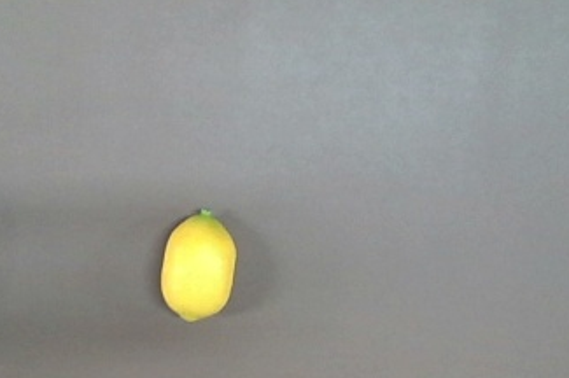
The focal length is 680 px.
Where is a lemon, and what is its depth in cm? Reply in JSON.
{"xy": [198, 265], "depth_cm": 53.8}
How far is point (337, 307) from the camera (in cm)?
61.3
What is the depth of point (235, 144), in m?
0.583
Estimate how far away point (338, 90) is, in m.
0.573
